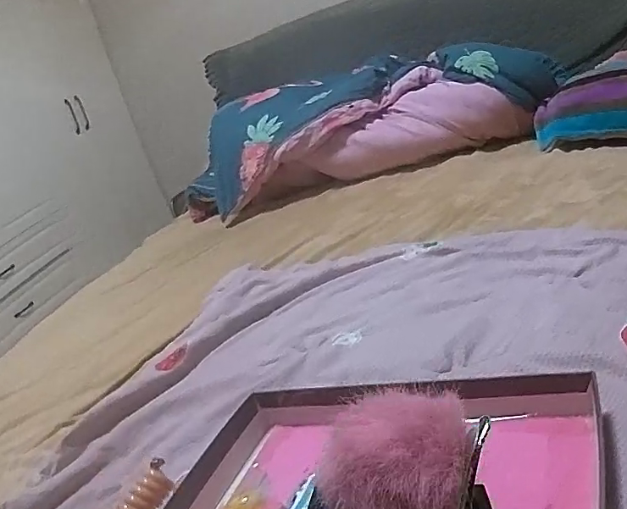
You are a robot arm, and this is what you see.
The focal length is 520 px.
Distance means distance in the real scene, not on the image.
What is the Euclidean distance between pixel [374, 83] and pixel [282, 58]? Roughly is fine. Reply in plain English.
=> They're about 3 ft apart.
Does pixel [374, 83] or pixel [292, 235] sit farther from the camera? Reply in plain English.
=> Pixel [374, 83] is further.
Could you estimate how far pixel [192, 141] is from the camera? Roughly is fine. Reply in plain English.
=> 9 ft.
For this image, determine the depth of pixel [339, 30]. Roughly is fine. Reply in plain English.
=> It's about 7 ft away.
